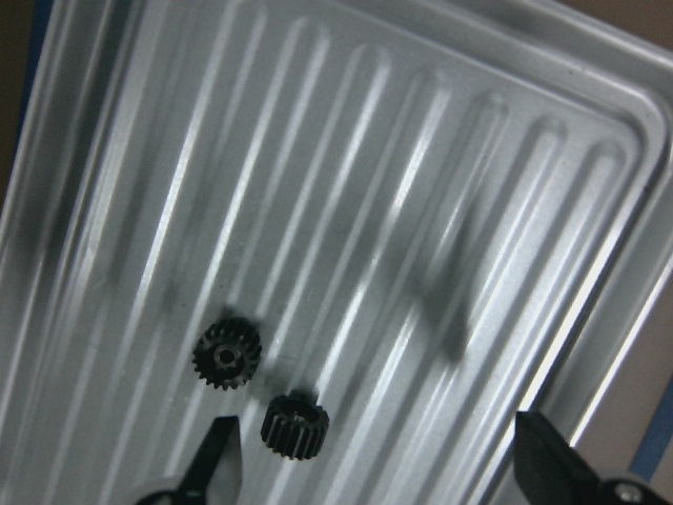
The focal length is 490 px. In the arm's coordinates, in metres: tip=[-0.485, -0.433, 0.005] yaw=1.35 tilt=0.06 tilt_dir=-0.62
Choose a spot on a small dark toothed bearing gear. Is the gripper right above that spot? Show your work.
Small dark toothed bearing gear: pixel (227, 351)
Spot straight below the gripper: (373, 411)
Error right in the picture ≈ -0.048 m
Error up in the picture ≈ 0.027 m
Picture right, in the arm's axes = (cos(yaw), sin(yaw)) = (cos(1.35), sin(1.35)) = (0.219, 0.976)
Picture up, in the arm's axes = (-sin(yaw), cos(yaw)) = (-0.976, 0.219)
Move = error right × picture right + error up × picture up = -0.048 × (0.219, 0.976) + 0.027 × (-0.976, 0.219) = (-0.037, -0.041) m
Target = tip + move = (-0.485, -0.433) + (-0.037, -0.041) = (-0.522, -0.474) m
Length of the move = √((-0.037)² + (-0.041)²) = 0.055 m
Lined up (within 0.02 m)? 0.055 ≥ 0.02, so no
